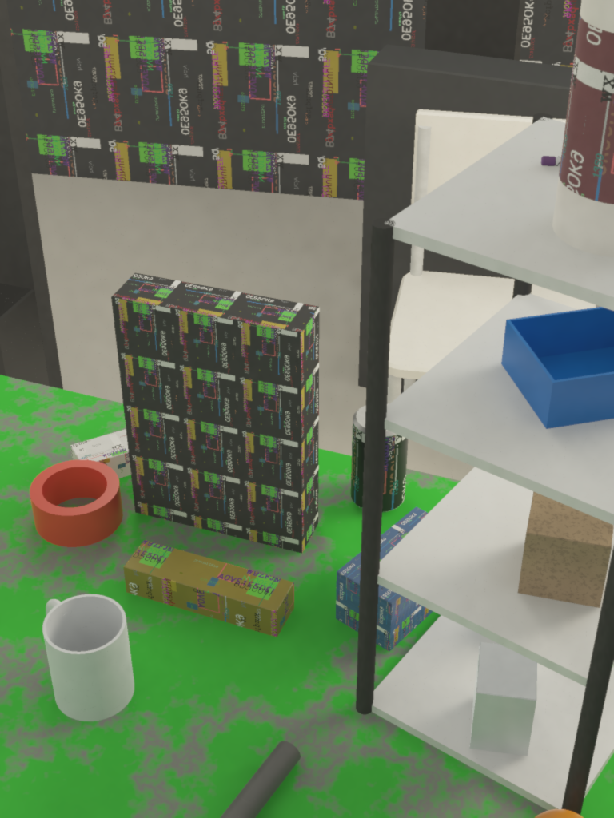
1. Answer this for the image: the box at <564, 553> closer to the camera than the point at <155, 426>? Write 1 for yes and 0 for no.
1
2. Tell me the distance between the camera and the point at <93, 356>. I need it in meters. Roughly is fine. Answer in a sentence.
The point at <93, 356> has a depth from the camera of 3.3 meters.
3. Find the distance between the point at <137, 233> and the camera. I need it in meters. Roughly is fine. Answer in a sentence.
The distance from the camera to the point at <137, 233> comes out to 3.9 meters.
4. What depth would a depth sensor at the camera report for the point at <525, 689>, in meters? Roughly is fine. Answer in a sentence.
In this image, the depth of the point at <525, 689> is roughly 1.1 meters.
